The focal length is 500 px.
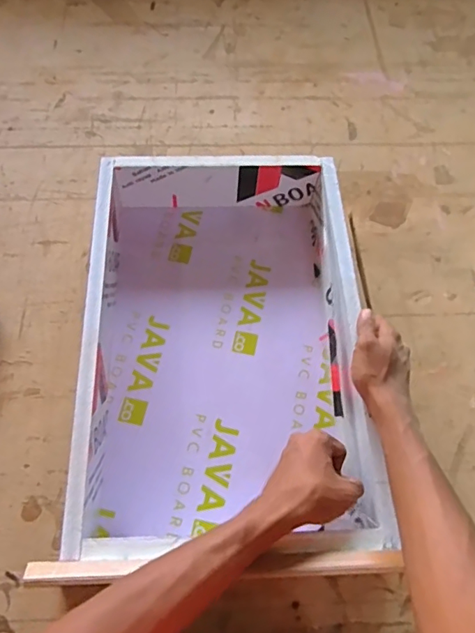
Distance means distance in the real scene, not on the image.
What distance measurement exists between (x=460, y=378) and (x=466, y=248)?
0.708ft

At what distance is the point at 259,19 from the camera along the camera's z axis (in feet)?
3.23

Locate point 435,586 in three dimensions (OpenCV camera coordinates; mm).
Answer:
(138, 189, 363)

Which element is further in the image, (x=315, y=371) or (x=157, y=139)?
(x=157, y=139)

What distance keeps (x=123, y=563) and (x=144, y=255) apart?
0.41 metres

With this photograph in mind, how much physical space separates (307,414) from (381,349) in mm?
150

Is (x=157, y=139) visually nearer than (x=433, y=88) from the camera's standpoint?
Yes

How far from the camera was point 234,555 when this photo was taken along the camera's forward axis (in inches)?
16.62

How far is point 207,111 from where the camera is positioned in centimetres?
86.5

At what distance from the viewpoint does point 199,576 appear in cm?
40.2

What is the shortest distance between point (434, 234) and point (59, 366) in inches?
23.32

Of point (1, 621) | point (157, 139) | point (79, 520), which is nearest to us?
point (79, 520)

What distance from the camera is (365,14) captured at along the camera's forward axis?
1002mm

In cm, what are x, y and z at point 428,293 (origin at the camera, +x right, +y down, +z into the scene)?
(28.1, -3.4, 74.7)

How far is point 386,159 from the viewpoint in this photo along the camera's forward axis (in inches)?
33.24

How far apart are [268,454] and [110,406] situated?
0.20m

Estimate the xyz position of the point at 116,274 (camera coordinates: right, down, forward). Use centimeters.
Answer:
(-17.3, -6.0, 69.7)

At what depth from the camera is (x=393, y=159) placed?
2.772 feet

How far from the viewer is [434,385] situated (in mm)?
688

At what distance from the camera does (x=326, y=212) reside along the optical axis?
26.46 inches

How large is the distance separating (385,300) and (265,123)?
375 millimetres

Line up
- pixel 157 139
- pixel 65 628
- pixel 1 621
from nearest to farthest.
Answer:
pixel 65 628, pixel 1 621, pixel 157 139

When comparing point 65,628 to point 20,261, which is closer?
point 65,628
